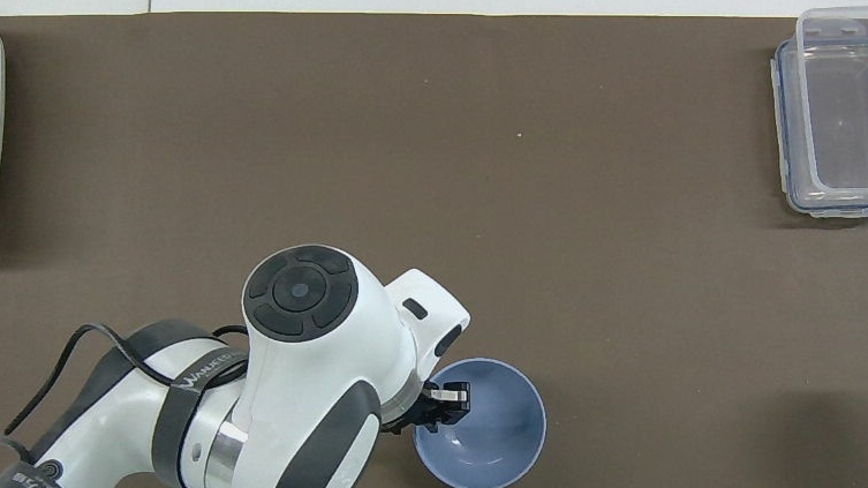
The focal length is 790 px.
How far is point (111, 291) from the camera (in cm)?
86.4
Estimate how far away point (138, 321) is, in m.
0.856
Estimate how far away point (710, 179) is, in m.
0.881
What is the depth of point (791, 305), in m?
0.866
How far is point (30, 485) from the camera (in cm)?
44.2
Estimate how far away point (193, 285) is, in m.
0.873
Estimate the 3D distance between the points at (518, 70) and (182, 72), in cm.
37.8
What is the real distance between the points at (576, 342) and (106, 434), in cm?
50.7
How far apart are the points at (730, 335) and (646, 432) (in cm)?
14.2
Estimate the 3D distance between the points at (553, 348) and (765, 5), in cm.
46.7
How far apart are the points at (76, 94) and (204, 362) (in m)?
0.562
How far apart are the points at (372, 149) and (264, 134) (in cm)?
12.3
